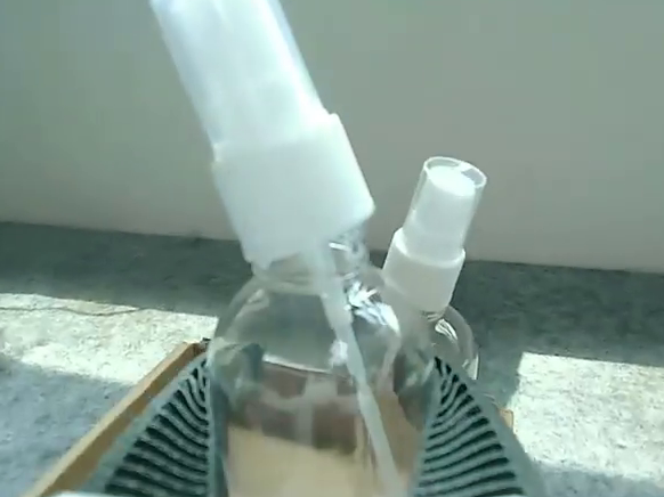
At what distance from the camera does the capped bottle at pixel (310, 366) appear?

0.09 m.

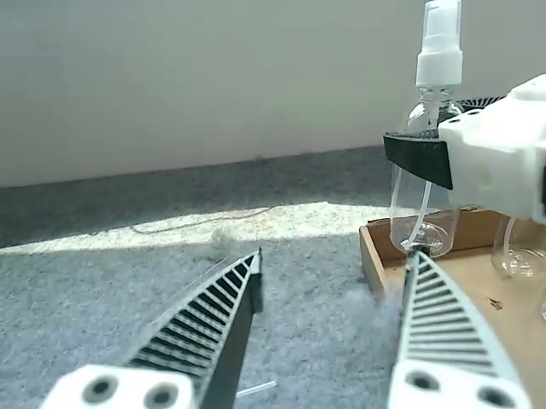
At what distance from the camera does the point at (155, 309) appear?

0.31 m.

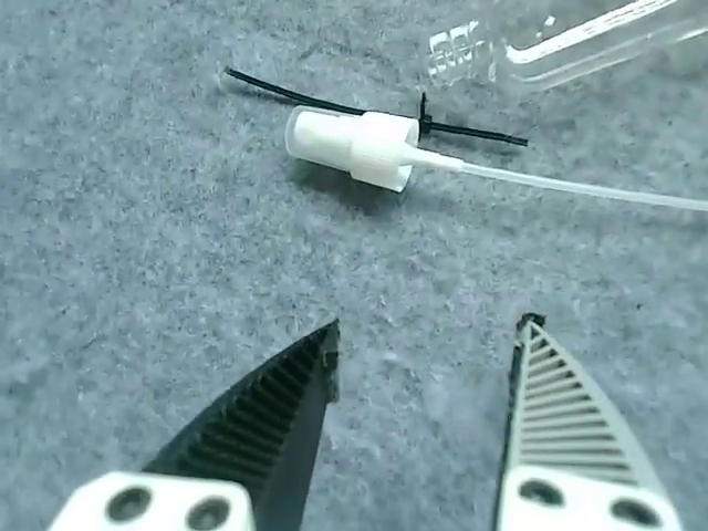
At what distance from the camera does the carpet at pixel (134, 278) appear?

0.18 m.

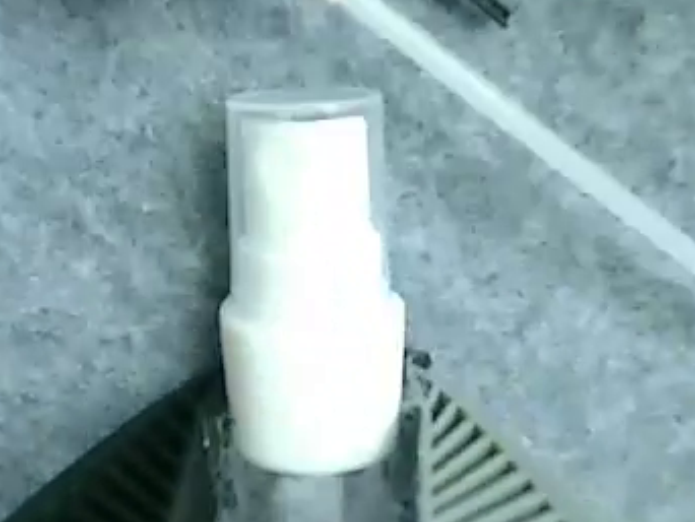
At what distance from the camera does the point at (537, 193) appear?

0.12 m.

